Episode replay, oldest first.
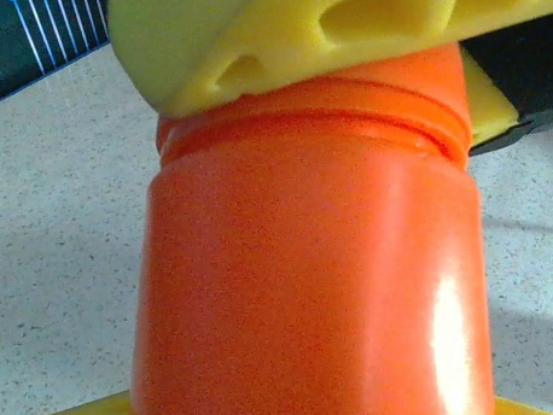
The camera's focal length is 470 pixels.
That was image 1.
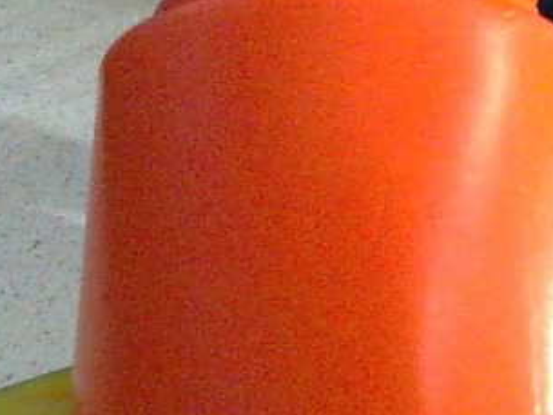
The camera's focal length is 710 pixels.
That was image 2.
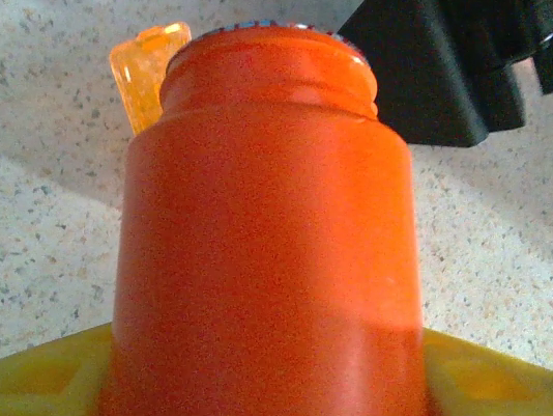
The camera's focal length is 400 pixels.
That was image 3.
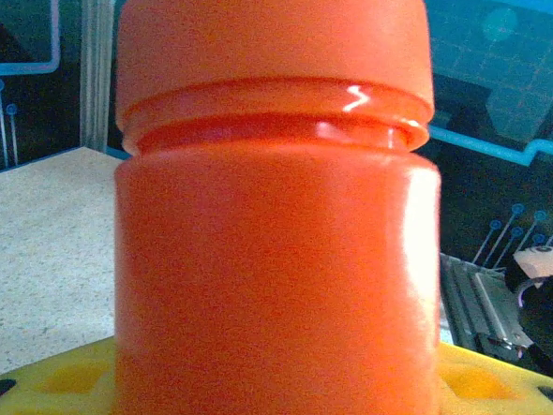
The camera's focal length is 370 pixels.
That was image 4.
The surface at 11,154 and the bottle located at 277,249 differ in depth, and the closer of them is the bottle located at 277,249.
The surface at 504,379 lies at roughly 6.4 cm from the camera.
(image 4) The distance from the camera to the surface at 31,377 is 6.1 cm.
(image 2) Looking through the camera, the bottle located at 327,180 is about 5.3 cm away.
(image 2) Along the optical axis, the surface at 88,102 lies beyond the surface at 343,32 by 50.1 cm.
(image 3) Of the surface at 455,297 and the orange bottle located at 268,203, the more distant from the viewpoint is the surface at 455,297.
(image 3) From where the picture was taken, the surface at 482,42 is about 11.3 cm away.
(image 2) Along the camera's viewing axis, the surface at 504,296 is 5.4 cm out.
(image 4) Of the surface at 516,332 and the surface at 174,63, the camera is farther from the surface at 516,332.
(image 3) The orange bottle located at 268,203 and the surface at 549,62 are 13.0 cm apart.
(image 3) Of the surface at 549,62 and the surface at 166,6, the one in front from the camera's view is the surface at 549,62.
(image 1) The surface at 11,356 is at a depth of 32.2 cm.
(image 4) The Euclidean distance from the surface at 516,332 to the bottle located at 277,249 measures 60.3 cm.
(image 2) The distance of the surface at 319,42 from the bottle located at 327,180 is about 1.1 cm.
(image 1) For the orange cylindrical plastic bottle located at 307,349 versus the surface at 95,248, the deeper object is the surface at 95,248.
